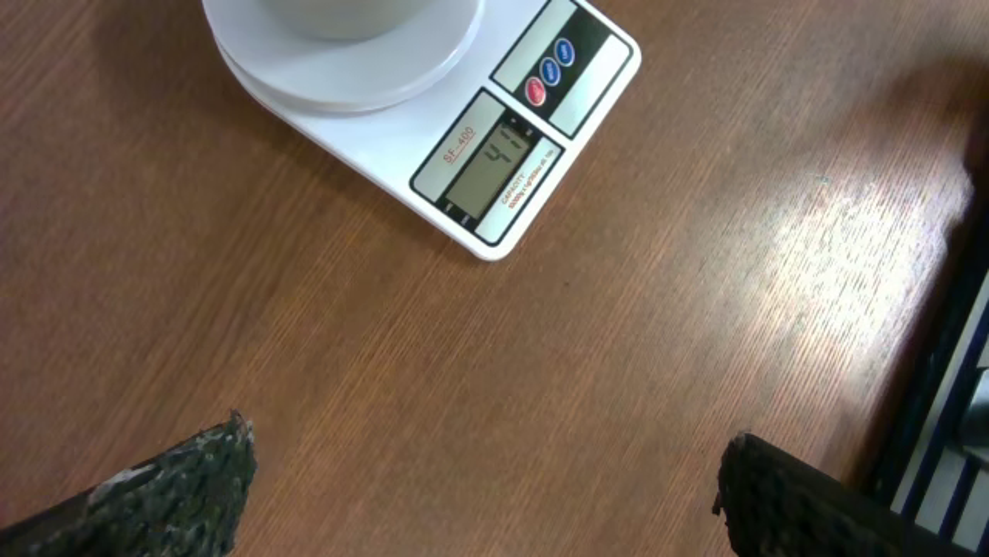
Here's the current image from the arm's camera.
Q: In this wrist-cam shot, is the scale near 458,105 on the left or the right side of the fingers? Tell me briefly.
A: From what I can see, left.
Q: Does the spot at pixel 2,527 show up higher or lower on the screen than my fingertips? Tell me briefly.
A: The spot at pixel 2,527 is lower in the picture.
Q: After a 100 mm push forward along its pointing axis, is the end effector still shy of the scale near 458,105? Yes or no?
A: Yes
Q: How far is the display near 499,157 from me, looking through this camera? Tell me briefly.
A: Somewhere near 264 mm.
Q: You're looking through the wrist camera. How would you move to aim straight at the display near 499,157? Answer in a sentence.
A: Move 3 mm to the right and 13 mm up to align with the display near 499,157.
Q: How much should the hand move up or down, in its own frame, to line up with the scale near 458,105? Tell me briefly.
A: Roughly 38 mm up.
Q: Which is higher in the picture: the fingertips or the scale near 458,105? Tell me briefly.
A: The scale near 458,105 is higher in the picture.
